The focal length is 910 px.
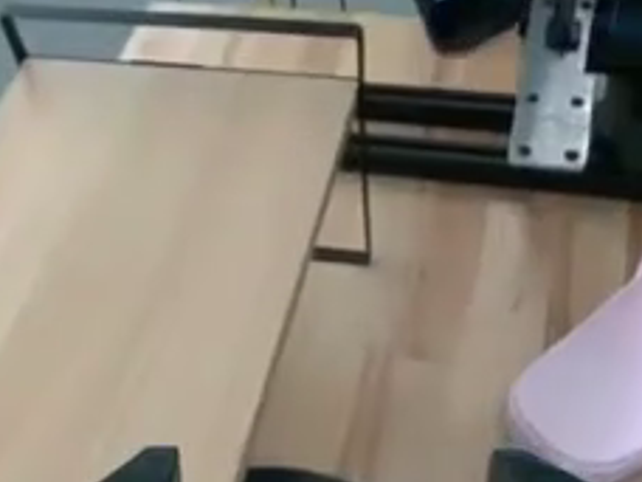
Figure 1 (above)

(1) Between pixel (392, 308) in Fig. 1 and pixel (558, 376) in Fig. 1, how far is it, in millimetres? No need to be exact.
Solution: 118 mm.
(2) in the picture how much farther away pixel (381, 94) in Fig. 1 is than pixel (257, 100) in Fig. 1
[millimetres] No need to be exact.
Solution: 204 mm.
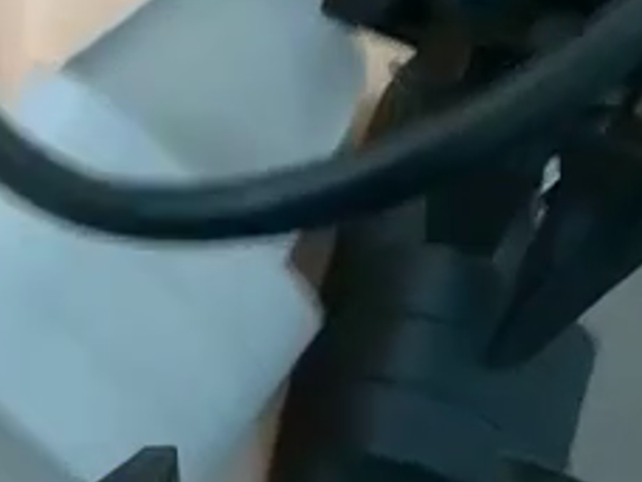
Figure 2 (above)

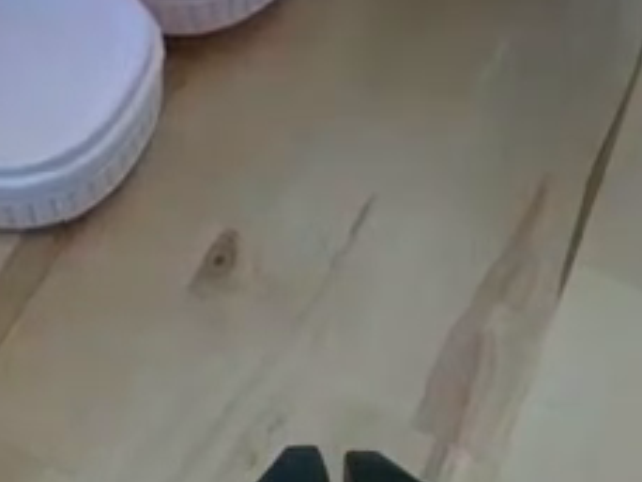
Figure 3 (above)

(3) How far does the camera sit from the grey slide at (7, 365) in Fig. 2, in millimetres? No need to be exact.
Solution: 187 mm.
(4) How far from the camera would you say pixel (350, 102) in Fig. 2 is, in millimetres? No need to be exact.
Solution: 329 mm.
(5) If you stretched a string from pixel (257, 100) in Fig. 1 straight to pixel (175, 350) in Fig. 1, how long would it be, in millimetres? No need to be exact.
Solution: 161 mm.
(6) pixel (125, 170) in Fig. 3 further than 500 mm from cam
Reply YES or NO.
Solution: NO.
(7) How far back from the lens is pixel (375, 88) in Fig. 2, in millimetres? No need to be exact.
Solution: 377 mm.
